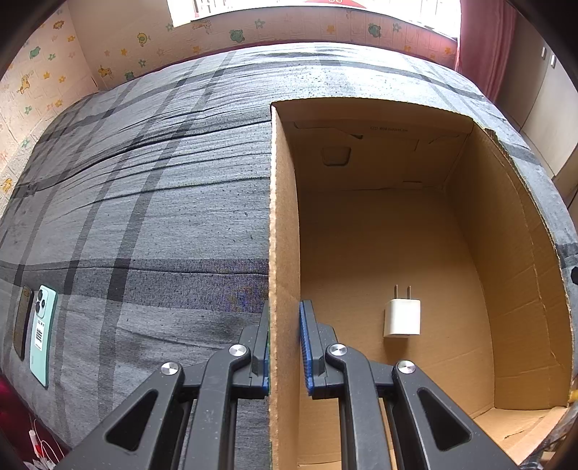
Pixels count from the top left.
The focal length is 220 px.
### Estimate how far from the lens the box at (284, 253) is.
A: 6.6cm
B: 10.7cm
B: 10.7cm

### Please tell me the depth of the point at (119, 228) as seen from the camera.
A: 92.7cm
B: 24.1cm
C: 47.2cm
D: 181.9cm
B: 24.1cm

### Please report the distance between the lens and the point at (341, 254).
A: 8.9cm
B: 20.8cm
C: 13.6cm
B: 20.8cm

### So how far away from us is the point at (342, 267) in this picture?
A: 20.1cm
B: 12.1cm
A: 20.1cm

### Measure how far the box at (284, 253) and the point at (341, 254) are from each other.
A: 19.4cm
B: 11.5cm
B: 11.5cm

